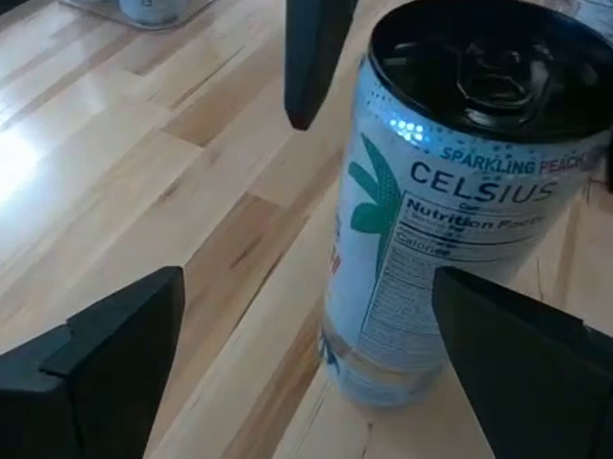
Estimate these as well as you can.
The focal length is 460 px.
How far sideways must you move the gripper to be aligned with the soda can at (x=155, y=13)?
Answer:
11.5 cm to the left
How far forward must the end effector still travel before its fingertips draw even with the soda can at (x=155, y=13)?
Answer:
Approximately 33.7 cm
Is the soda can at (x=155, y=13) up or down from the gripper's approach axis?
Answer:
Up
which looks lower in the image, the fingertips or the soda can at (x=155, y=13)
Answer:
The fingertips
